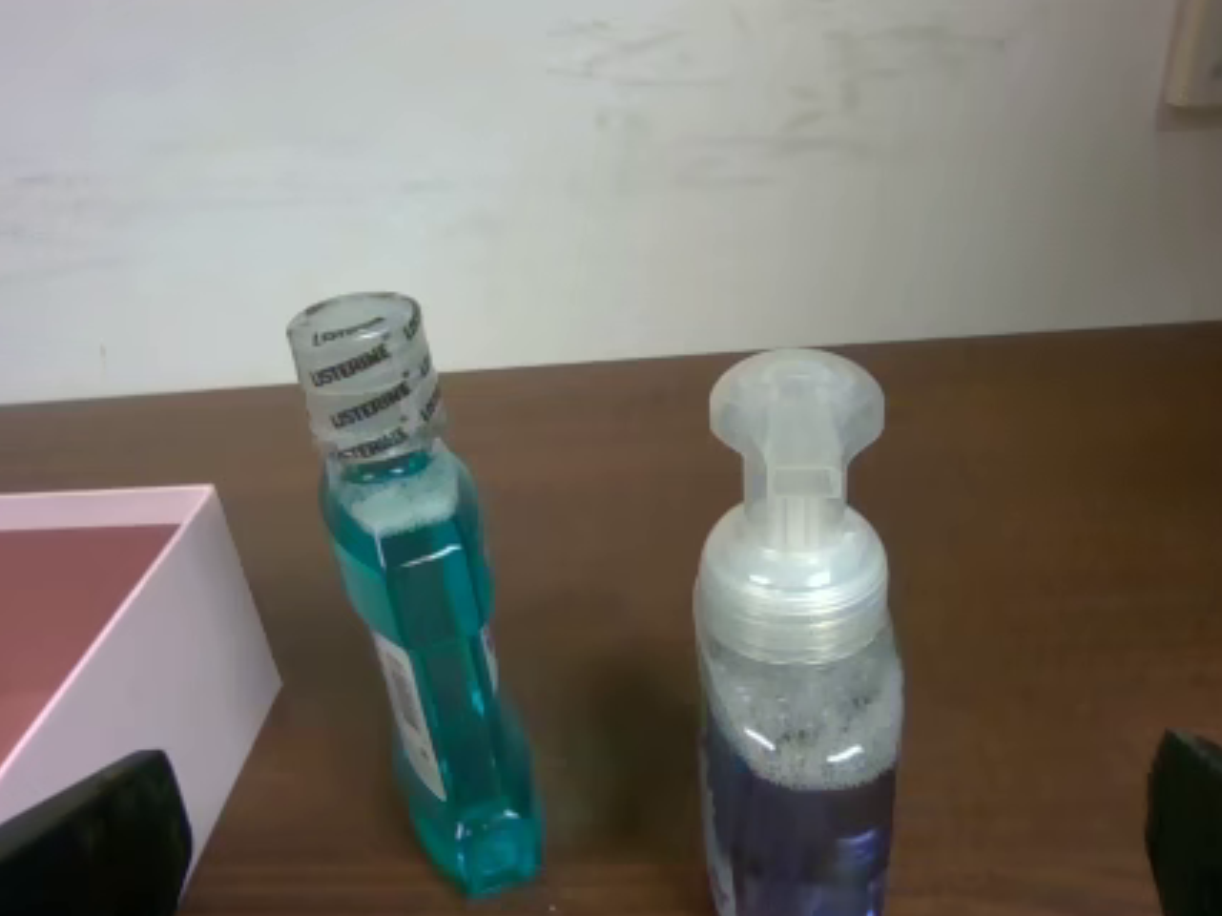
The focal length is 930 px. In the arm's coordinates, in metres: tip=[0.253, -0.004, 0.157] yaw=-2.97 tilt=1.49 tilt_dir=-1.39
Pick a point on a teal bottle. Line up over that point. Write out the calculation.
Teal bottle: at (410, 636)
Spot straight below the gripper: below the picture
Offset right in the picture ≈ -0.058 m
Offset up in the picture ≈ 0.109 m
Picture right, in the arm's axes = (cos(yaw), sin(yaw)) = (cos(-2.97), sin(-2.97)) = (-0.985, -0.171)
Picture up, in the arm's axes = (-sin(yaw), cos(yaw)) = (0.171, -0.985)
Move = offset right × picture right + offset up × picture up = -0.058 × (-0.985, -0.171) + 0.109 × (0.171, -0.985) = (0.076, -0.097) m
Goal = tip + move = (0.253, -0.004) + (0.076, -0.097) = (0.329, -0.101) m
Distance to move = √(0.076² + (-0.097)²) = 0.123 m
Lined up to begin with (within 0.02 m)? 0.123 ≥ 0.02, so no
